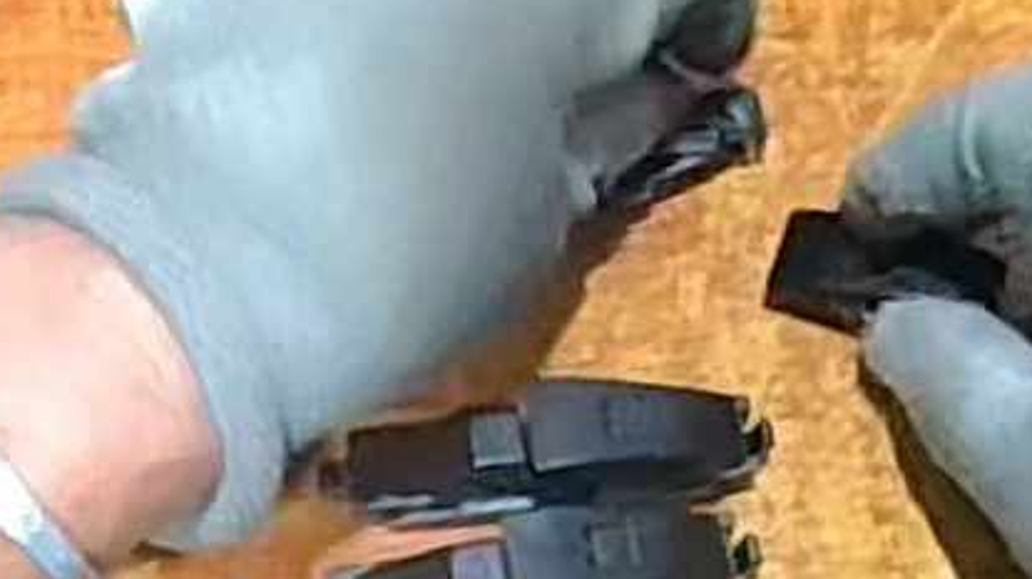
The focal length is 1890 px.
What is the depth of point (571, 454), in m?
0.337
